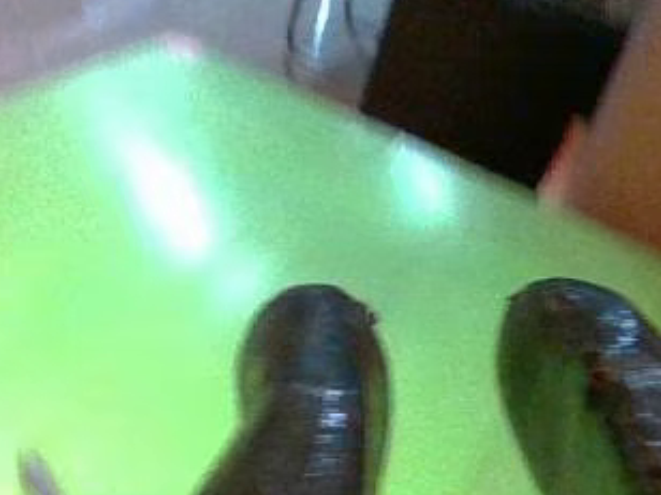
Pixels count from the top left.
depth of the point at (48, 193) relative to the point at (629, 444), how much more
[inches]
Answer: I'd say 13.1 in.
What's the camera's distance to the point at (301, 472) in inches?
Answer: The point at (301, 472) sits about 2.5 in away.
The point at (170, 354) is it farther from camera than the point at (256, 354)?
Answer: Yes.
